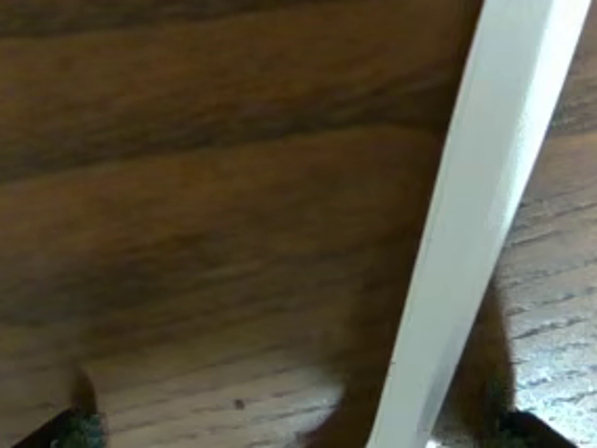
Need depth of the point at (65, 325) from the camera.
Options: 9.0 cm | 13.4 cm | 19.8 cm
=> 9.0 cm
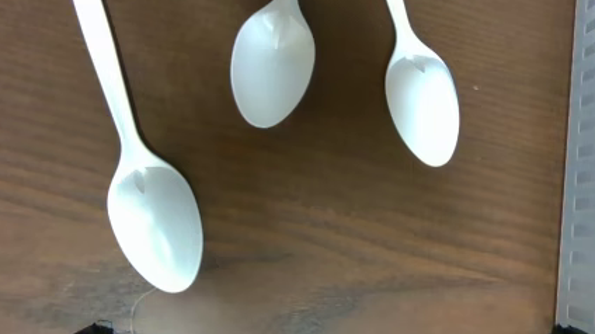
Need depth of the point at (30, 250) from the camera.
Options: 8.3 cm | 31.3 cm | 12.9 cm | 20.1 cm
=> 20.1 cm
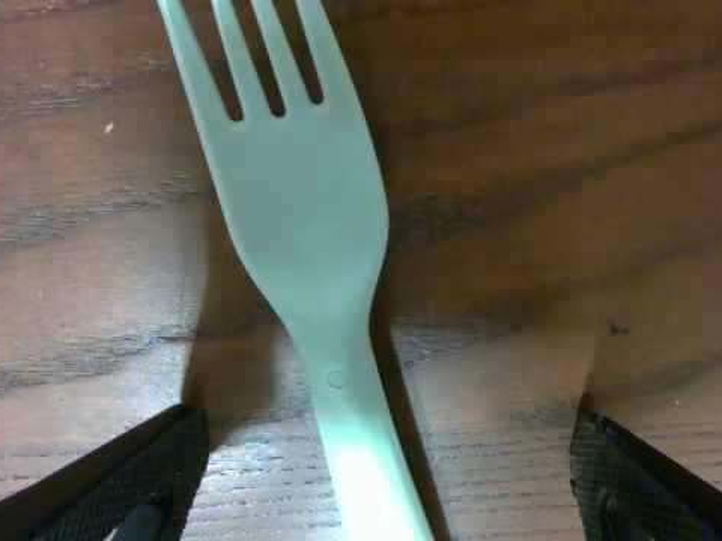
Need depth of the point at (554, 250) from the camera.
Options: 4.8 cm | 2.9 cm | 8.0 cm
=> 8.0 cm
